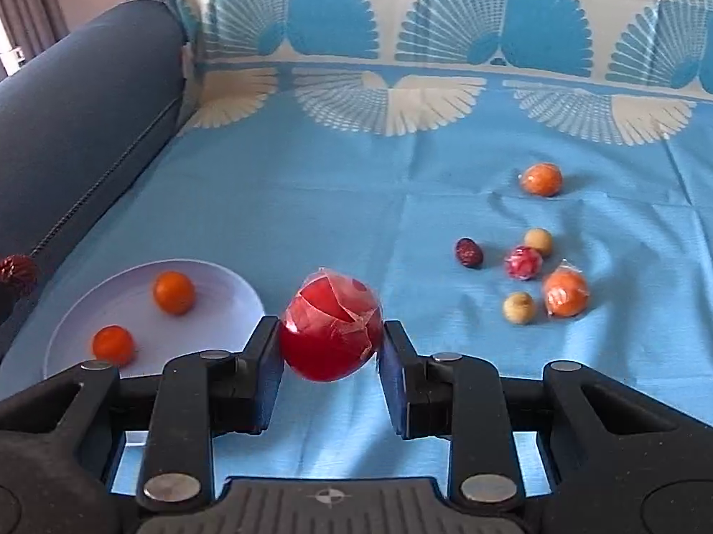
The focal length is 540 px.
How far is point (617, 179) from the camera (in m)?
0.533
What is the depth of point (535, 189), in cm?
52.9
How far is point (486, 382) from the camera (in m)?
0.088
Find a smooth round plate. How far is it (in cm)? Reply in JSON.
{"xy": [227, 313], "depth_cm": 46.1}
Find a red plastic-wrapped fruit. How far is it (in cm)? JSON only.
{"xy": [330, 326], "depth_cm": 12.7}
